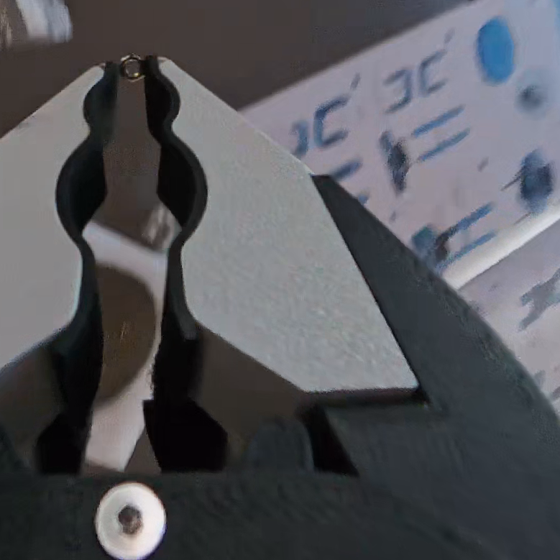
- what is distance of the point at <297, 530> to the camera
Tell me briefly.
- Close to 2 in.
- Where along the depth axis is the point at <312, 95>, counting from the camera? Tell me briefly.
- Roughly 14 in from the viewpoint.
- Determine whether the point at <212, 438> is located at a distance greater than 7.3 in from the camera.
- yes
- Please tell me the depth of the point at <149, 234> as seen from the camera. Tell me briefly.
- Looks like 13 in.
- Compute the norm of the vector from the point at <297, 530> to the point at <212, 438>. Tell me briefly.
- It's about 13 in.
